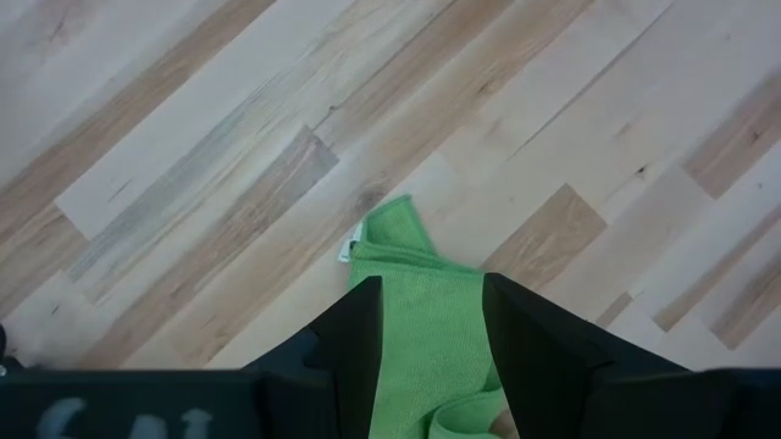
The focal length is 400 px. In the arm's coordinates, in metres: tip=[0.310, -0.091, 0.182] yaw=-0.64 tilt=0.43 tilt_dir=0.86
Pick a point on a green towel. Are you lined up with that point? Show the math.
Green towel: at (441, 398)
Where the gripper would land: (402, 270)
Error right in the image ≈ 0.024 m
Error up in the image ≈ -0.086 m
Image right, in the arm's axes = (cos(yaw), sin(yaw)) = (cos(-0.64), sin(-0.64)) = (0.802, -0.597)
Image up, in the arm's axes = (-sin(yaw), cos(yaw)) = (0.597, 0.802)
Move = error right · image right + error up · image up = 0.024 · (0.802, -0.597) + (-0.086) · (0.597, 0.802) = (-0.032, -0.083) m
New position = tip + move = (0.310, -0.091) + (-0.032, -0.083) = (0.278, -0.174) m
Length of the move = √((-0.032)² + (-0.083)²) = 0.089 m
Lined up (within 0.02 m)? 0.089 ≥ 0.02, so no
